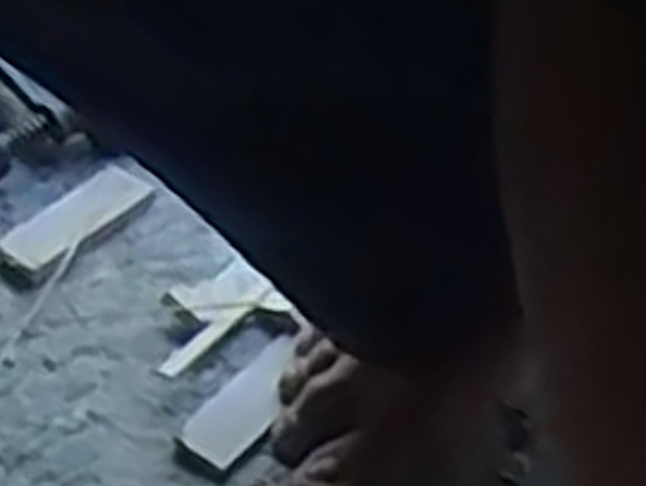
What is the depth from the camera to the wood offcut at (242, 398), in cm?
67.6
